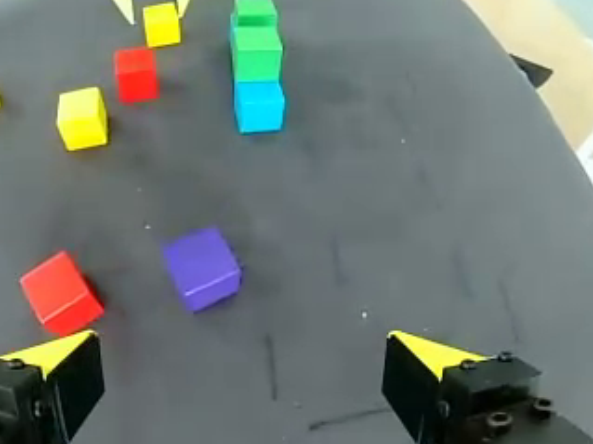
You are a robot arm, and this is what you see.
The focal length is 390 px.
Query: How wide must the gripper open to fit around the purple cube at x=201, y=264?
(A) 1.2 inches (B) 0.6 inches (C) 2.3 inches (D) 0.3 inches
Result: A
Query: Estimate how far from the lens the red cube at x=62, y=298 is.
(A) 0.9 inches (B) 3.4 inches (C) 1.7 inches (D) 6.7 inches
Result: D
